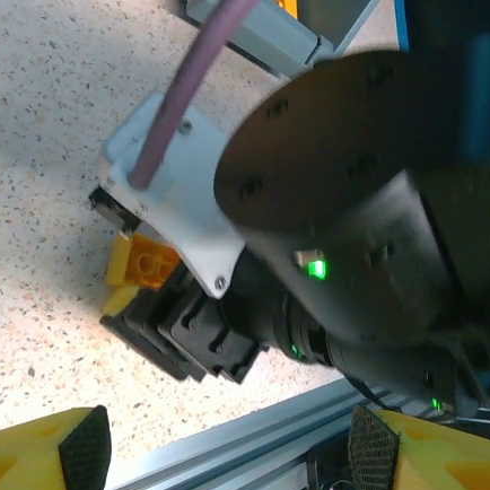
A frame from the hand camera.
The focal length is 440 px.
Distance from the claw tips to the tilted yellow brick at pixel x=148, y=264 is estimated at 179 mm.
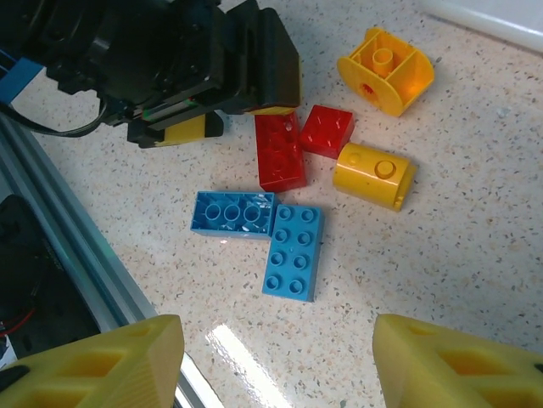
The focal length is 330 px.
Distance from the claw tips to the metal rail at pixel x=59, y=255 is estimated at 304 mm.
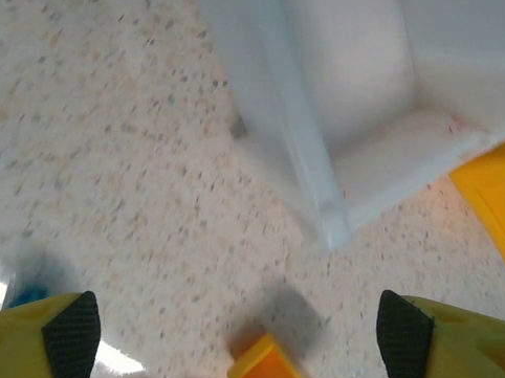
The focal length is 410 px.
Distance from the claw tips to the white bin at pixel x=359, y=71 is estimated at 159 mm.
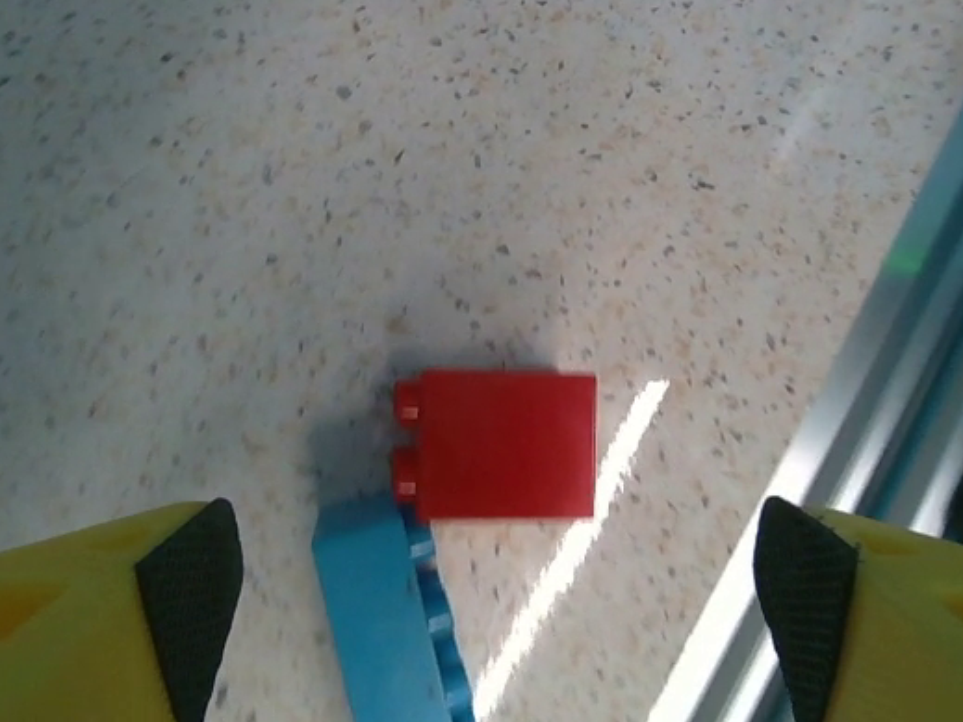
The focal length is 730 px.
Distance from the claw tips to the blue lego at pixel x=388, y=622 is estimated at 67 mm.
